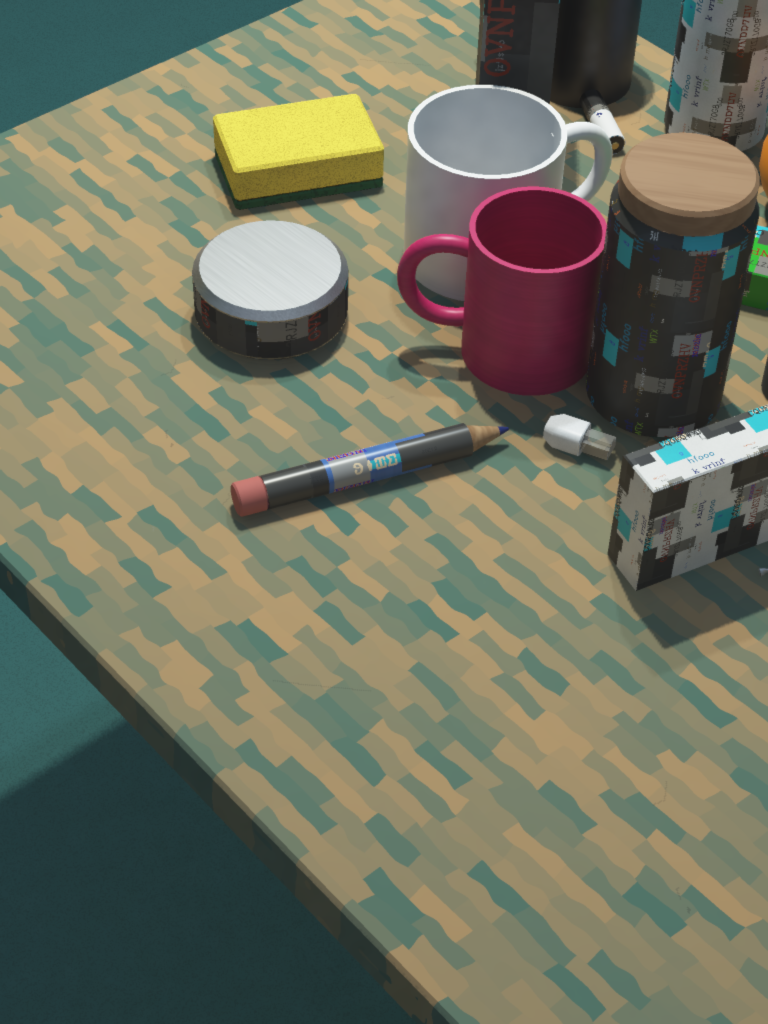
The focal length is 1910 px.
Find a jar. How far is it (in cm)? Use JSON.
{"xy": [672, 283], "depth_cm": 92.0}
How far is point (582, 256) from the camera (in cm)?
102.3
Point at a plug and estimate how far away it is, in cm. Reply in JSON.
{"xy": [577, 437], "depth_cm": 98.1}
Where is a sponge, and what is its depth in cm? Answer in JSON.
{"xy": [298, 151], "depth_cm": 111.9}
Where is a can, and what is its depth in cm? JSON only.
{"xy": [270, 290], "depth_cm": 102.4}
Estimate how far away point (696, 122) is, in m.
1.155
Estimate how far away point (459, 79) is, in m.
1.226
